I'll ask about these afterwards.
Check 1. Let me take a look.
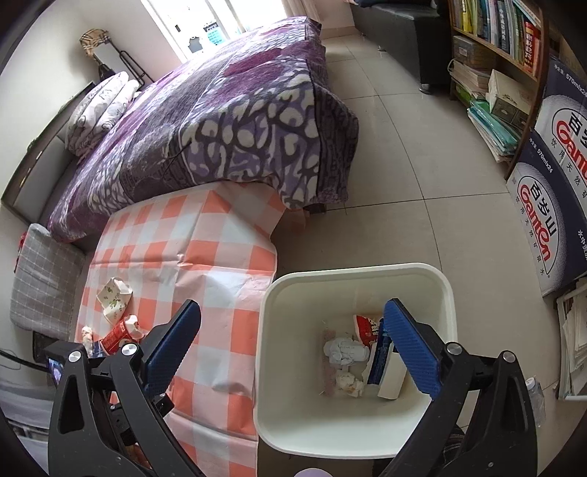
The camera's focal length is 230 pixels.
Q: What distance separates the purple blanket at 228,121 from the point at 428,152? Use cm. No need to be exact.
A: Roughly 60 centimeters.
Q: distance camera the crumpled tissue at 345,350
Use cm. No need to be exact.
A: Roughly 39 centimeters.
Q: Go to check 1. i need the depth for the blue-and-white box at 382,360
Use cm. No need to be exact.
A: Roughly 36 centimeters.
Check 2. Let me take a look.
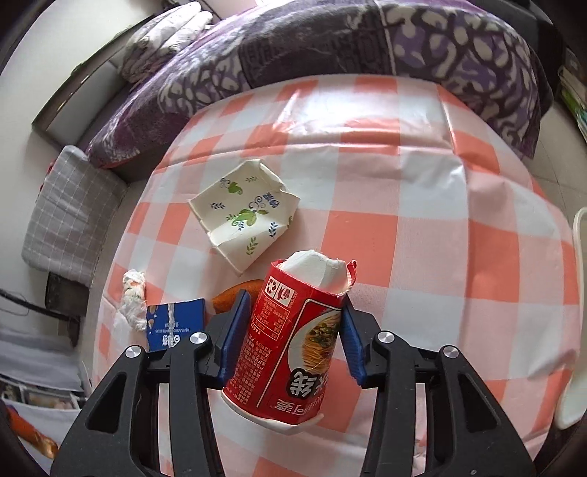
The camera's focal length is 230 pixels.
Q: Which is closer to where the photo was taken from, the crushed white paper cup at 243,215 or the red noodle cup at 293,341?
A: The red noodle cup.
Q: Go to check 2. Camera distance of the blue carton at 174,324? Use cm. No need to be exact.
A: Roughly 18 centimeters.
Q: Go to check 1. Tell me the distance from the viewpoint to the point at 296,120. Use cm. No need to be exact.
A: Roughly 34 centimeters.
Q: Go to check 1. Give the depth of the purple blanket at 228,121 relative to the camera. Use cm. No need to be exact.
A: Roughly 36 centimeters.
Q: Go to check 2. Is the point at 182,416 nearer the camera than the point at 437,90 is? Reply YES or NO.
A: YES.
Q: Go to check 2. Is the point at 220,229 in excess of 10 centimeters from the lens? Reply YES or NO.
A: YES.
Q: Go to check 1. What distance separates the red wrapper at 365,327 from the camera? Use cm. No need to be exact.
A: Roughly 40 centimeters.
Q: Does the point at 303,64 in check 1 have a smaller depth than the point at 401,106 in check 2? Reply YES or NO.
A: NO.
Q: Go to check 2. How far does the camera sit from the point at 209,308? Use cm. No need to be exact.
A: Roughly 19 centimeters.
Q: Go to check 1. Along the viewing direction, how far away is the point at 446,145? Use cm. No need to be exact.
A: Roughly 58 centimeters.
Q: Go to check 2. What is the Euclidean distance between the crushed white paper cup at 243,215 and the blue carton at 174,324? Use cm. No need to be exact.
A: Roughly 12 centimeters.
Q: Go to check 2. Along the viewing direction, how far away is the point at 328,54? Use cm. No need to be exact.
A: Roughly 26 centimeters.
